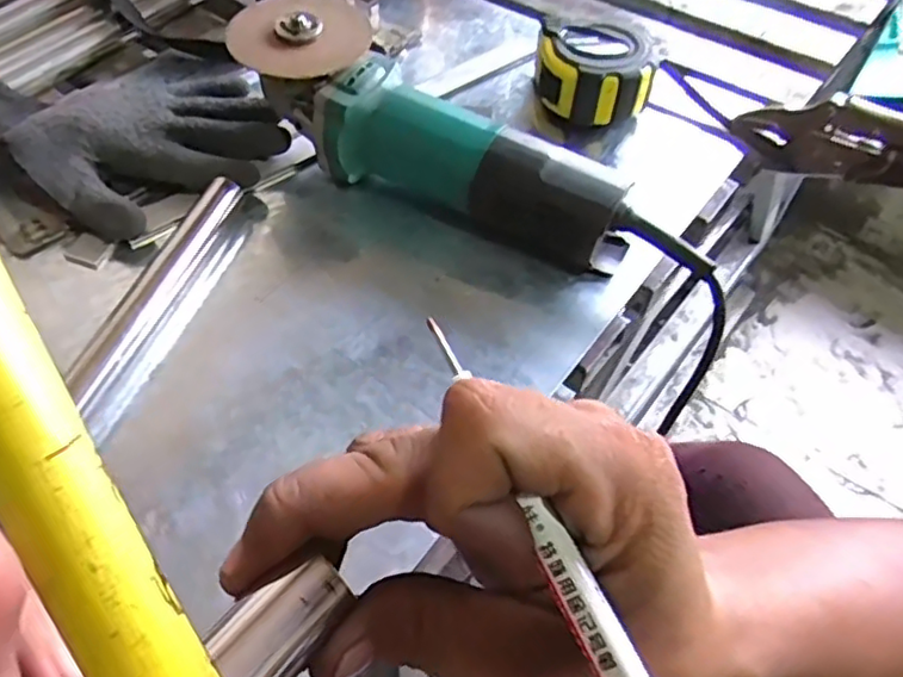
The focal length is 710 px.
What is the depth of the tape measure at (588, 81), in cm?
52.3
